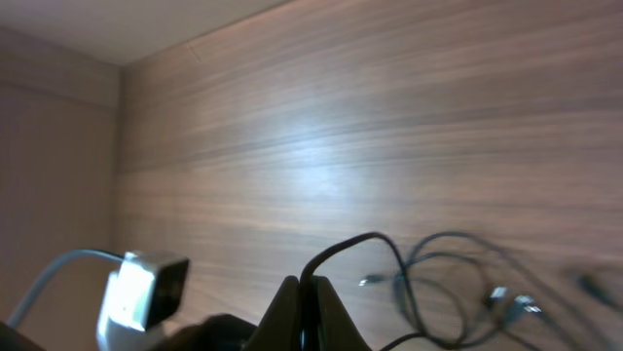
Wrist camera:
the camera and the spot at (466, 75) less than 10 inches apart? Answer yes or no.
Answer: No.
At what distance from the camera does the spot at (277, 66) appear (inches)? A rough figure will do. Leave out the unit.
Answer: 21
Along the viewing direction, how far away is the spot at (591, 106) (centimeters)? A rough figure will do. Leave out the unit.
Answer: 31
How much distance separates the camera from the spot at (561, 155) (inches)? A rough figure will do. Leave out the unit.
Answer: 13
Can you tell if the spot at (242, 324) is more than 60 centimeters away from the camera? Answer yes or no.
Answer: No.
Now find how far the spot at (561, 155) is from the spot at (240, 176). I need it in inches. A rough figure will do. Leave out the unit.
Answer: 18
